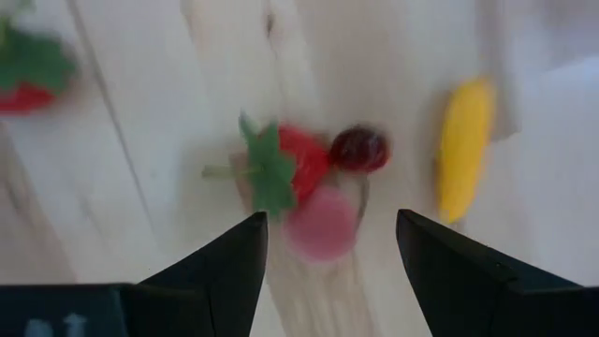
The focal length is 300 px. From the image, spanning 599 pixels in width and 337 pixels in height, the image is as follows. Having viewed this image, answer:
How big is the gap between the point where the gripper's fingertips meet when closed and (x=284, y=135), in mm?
37

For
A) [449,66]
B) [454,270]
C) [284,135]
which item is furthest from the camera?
[449,66]

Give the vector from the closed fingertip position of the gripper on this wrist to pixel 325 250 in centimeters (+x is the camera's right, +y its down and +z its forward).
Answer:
(-0.1, 1.4, 1.7)

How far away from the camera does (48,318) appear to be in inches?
1.44

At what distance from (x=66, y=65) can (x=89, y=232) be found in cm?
7.4

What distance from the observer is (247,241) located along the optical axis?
0.08 m

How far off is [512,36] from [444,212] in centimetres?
8.4

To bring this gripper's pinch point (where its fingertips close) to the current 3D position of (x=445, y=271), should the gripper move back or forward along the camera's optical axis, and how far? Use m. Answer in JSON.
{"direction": "back", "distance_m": 0.034}

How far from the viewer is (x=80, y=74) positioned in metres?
0.13

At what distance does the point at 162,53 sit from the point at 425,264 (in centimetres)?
12.8

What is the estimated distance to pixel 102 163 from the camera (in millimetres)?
135

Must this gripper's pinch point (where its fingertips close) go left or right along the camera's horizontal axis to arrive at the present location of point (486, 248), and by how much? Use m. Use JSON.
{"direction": "right", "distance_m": 0.035}

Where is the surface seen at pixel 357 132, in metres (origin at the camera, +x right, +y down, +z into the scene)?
(0.022, -0.016, 0.121)

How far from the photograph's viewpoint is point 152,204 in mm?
139

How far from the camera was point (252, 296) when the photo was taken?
86mm

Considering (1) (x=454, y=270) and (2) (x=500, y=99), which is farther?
(2) (x=500, y=99)

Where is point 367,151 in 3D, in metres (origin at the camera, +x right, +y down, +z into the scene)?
(0.026, -0.008, 0.121)

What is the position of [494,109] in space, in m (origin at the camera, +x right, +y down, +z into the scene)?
(0.089, -0.029, 0.140)

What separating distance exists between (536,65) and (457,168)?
62 mm

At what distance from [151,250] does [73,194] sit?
0.140 feet

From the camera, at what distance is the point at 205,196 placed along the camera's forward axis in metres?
0.14

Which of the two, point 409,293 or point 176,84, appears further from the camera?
point 409,293

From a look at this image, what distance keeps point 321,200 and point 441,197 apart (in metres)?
0.06

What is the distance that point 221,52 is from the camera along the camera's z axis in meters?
0.13

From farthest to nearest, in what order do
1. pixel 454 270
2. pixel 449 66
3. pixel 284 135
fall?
pixel 449 66 > pixel 284 135 > pixel 454 270

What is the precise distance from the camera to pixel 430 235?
0.269ft
